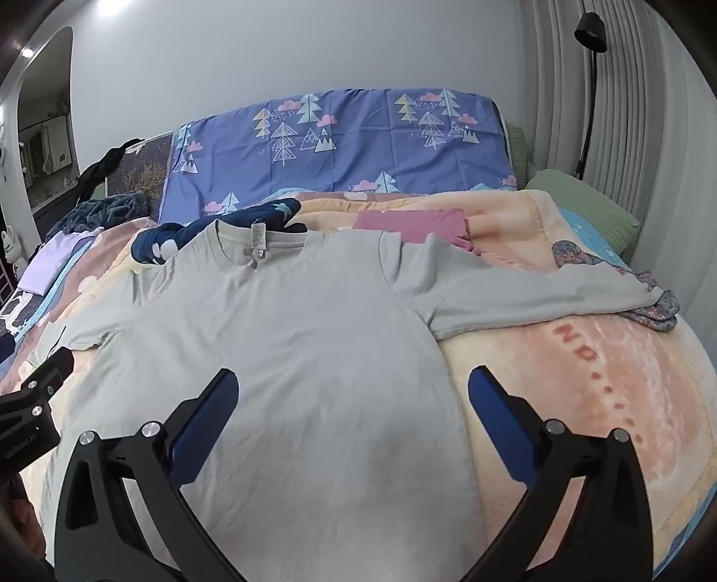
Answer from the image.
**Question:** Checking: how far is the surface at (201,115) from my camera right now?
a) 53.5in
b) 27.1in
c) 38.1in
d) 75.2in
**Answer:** c

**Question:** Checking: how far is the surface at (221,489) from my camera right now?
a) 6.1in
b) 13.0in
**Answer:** a

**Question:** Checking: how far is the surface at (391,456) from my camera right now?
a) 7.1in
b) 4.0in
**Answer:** a

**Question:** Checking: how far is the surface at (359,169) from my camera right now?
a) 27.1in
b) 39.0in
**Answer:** b

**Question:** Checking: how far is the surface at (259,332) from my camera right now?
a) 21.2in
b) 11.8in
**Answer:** b

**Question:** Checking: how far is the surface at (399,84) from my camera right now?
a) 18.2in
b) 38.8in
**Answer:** b

